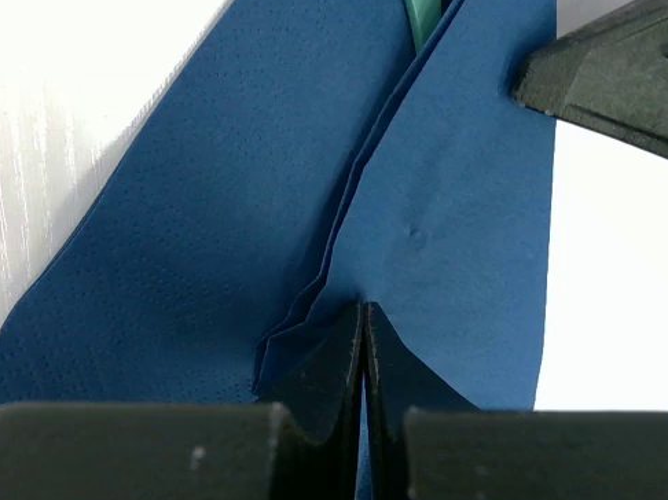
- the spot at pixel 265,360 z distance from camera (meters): 0.14
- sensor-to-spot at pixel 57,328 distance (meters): 0.11
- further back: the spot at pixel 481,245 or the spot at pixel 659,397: spot at pixel 659,397
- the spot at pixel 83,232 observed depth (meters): 0.11
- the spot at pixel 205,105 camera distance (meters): 0.12
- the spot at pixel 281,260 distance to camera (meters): 0.13
